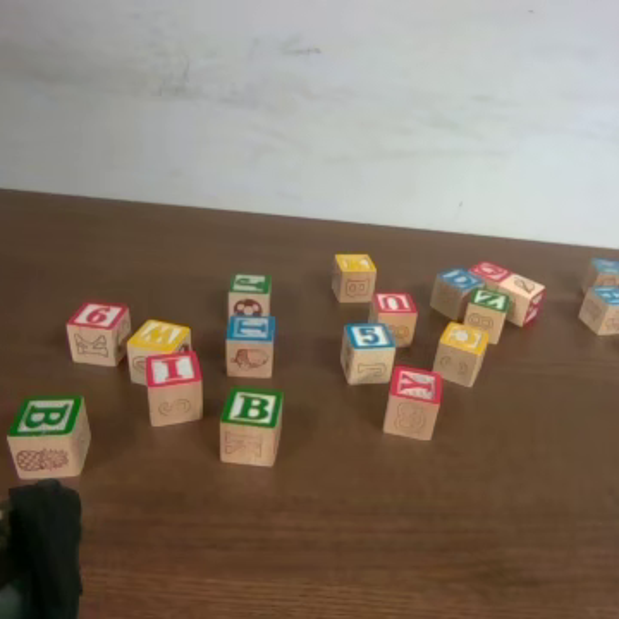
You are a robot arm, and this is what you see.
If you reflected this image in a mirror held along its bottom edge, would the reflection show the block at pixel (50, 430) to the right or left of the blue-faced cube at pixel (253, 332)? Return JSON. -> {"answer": "left"}
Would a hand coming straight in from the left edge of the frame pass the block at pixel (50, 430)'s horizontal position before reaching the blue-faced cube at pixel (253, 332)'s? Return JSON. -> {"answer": "yes"}
